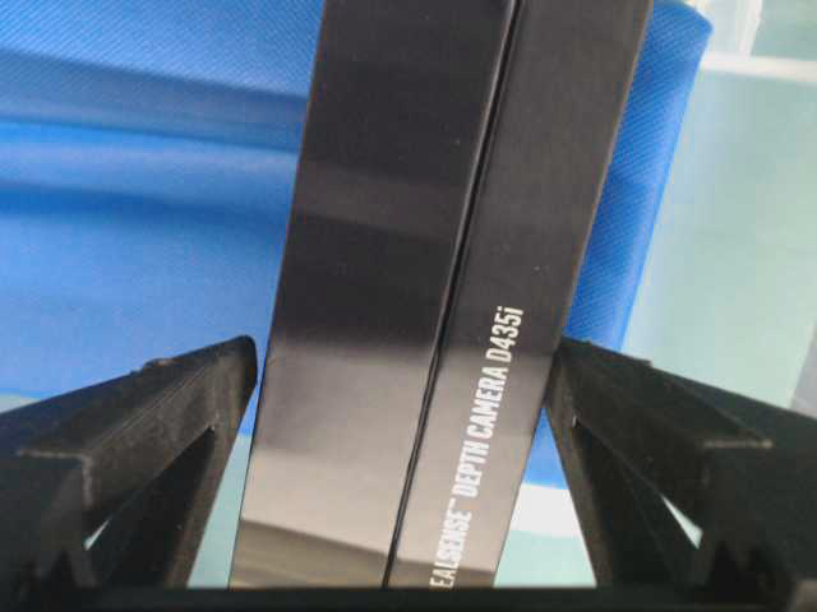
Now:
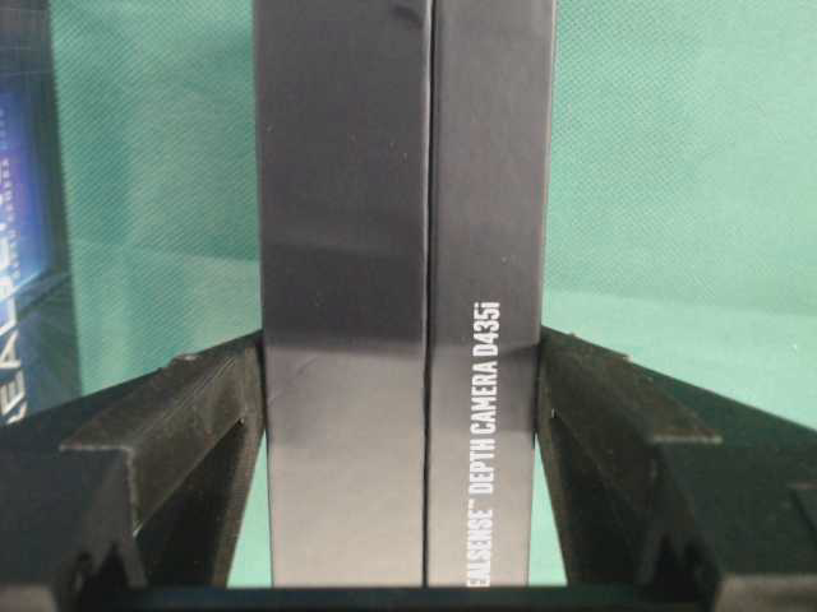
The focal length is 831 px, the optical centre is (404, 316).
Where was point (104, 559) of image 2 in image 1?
on the gripper
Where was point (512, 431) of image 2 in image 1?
moved
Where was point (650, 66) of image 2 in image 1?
out of view
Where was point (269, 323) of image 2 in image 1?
moved
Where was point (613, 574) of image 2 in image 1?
on the gripper
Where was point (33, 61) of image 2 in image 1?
out of view
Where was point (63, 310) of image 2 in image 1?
out of view
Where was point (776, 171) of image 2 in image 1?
out of view
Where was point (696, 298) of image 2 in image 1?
out of view
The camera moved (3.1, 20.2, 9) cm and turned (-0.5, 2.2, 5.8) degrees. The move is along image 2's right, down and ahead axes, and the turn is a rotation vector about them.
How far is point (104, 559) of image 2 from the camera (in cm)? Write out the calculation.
Same point in image 1: it moves with the camera, so can't triangulate
Depth by eye ~ 8.6 cm
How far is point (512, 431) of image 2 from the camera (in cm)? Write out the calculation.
Same point in image 1: it moved, so can't triangulate
Depth by eye ~ 15.1 cm
